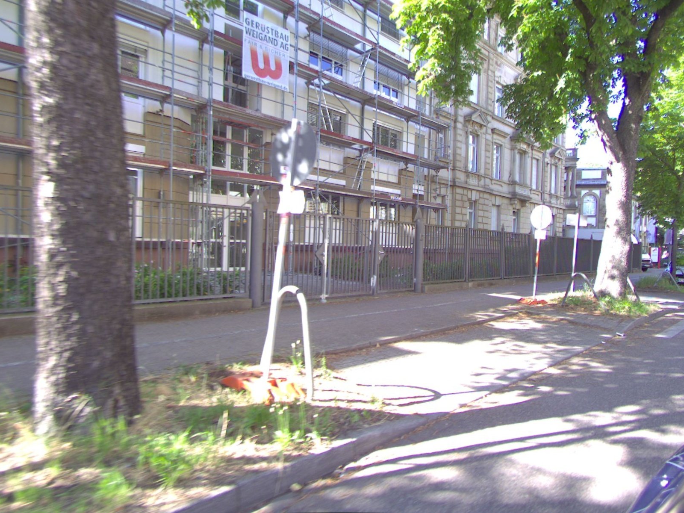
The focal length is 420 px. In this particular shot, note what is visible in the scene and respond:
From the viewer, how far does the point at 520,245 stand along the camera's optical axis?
16.7m

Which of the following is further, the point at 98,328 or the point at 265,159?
the point at 265,159

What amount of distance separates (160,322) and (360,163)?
12.6m

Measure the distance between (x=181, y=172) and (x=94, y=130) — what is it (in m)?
10.9

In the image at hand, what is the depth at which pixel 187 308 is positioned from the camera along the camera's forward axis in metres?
7.45

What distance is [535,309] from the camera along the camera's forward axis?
988 centimetres

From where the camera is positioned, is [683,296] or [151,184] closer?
[151,184]

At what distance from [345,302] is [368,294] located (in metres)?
1.53

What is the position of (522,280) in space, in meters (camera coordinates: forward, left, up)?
(16.56, -7.03, -0.89)

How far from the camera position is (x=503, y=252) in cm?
1575

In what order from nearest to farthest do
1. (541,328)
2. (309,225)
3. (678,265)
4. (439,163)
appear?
(541,328) → (309,225) → (678,265) → (439,163)

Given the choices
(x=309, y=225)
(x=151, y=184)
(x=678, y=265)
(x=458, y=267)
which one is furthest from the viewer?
(x=678, y=265)

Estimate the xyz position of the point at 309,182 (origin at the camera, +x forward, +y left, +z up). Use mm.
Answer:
(15415, 1164, 2596)

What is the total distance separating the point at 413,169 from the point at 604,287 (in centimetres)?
1173

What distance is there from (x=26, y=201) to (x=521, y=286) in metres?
15.0

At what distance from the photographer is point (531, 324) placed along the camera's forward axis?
8.55 metres

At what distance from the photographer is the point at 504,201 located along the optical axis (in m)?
28.0

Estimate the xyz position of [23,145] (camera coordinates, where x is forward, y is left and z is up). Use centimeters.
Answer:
(969, 733, 246)

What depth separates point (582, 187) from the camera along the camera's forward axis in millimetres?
43563

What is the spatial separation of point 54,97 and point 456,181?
22.6 m

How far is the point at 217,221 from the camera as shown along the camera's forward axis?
788 centimetres

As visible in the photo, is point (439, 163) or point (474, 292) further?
point (439, 163)

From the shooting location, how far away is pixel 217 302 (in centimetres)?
784
